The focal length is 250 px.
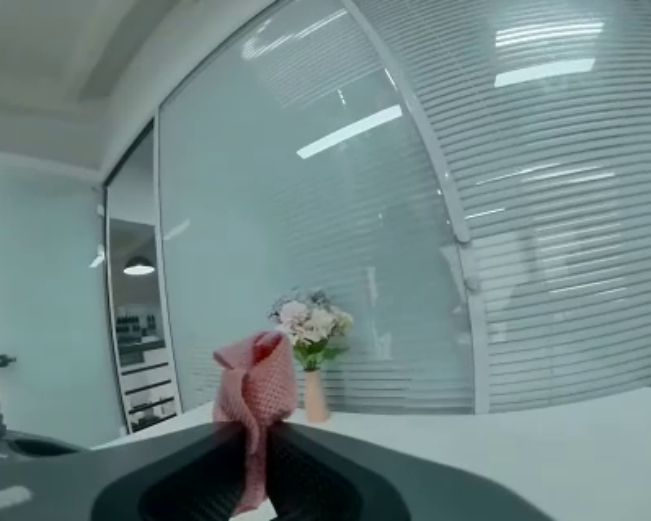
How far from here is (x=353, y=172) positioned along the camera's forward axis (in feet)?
2.132

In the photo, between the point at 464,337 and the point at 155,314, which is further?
the point at 155,314

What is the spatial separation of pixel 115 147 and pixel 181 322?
1675 mm

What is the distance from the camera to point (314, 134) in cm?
71.1

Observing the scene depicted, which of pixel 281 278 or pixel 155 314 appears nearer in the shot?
pixel 281 278

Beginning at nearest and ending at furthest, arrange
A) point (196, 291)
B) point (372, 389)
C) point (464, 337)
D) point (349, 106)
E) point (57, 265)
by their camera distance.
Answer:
1. point (464, 337)
2. point (372, 389)
3. point (349, 106)
4. point (196, 291)
5. point (57, 265)

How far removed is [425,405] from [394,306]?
244 mm

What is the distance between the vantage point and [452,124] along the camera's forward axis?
557mm

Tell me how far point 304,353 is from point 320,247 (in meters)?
0.288

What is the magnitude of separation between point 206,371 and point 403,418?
0.715 metres

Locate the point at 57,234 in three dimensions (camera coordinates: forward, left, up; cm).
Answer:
(112.4, 186.8, 28.1)

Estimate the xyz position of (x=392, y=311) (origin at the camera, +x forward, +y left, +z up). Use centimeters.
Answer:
(57.7, -15.8, -11.4)

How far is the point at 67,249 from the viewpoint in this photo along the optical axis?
1170 mm

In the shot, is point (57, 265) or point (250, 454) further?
point (57, 265)

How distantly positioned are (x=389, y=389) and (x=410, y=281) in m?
0.258

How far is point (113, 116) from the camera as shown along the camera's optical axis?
1.594m

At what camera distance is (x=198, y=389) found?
0.814 m

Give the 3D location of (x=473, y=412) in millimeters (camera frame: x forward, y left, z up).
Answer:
(463, -343, -309)

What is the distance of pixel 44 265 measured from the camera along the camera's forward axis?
38.92 inches

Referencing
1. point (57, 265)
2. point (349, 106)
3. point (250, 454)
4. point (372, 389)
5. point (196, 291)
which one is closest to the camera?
point (250, 454)

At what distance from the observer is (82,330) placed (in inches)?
43.80

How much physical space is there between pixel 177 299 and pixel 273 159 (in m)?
0.697

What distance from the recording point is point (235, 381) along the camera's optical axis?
99 mm
